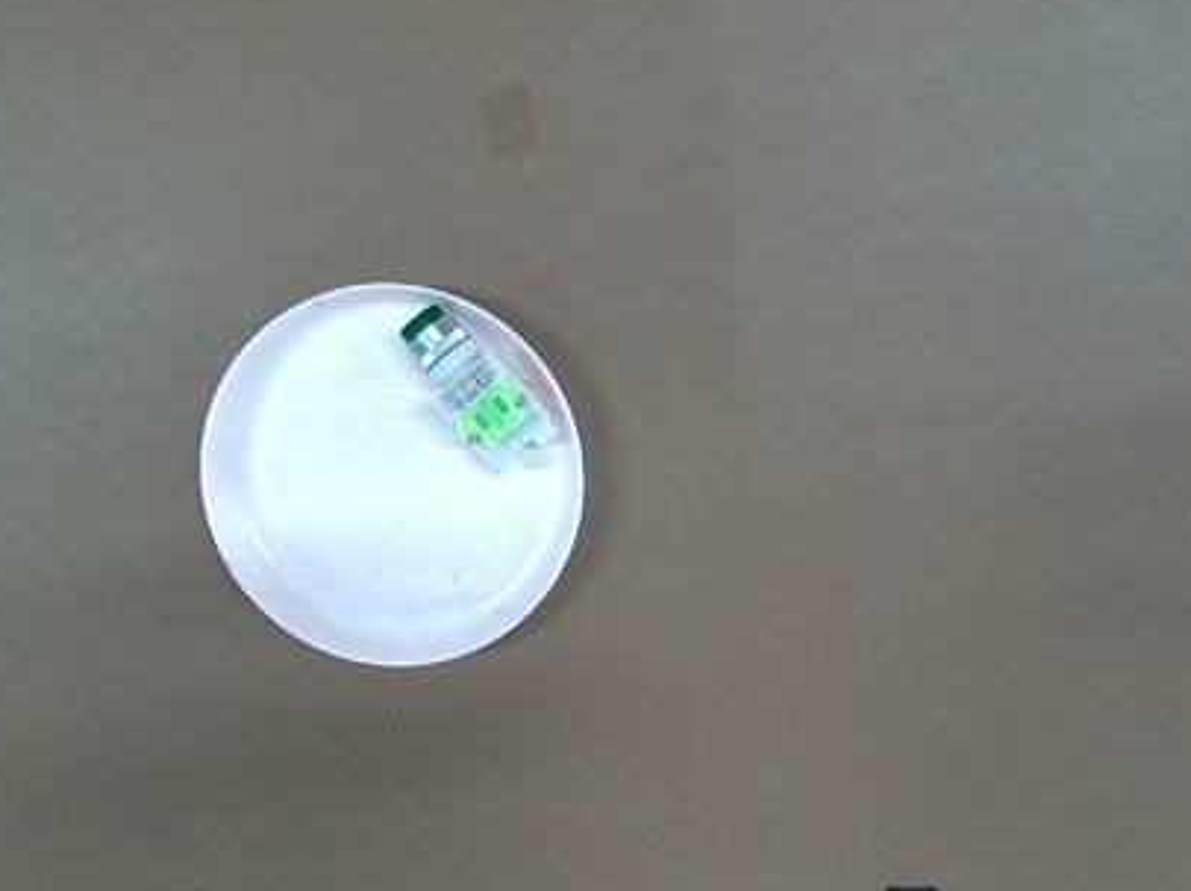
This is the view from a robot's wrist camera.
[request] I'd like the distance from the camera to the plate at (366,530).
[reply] 564 mm from the camera.
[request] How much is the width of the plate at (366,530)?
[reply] That'd be about 186 mm.
